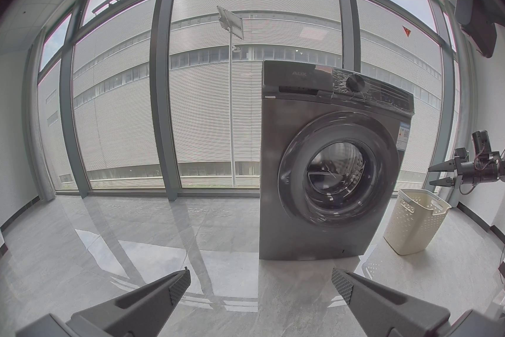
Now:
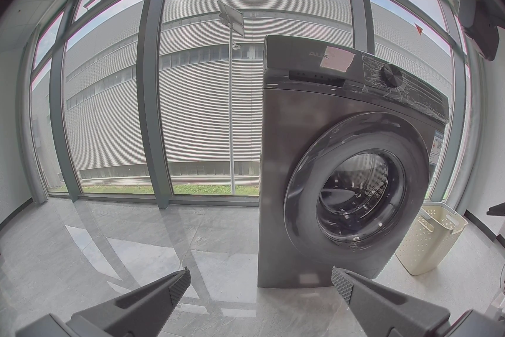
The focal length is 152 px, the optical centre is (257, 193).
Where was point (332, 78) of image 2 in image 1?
[309, 89]
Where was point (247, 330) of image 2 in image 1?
[250, 295]
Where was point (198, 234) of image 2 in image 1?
[206, 220]
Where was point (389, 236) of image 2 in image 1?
[369, 213]
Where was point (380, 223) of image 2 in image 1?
[359, 202]
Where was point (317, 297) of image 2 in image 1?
[310, 269]
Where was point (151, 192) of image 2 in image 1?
[161, 186]
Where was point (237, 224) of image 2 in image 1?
[240, 212]
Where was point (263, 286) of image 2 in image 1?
[264, 258]
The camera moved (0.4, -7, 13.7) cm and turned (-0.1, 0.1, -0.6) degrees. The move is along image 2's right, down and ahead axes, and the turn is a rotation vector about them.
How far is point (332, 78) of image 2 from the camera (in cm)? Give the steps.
Match in image 1: (309, 89)
Lens distortion: too large to triangulate
Depth by eye ≈ 24.6 cm
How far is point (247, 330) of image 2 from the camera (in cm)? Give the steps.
Match in image 1: (250, 295)
Lens distortion: too large to triangulate
Depth by eye ≈ 43.5 cm
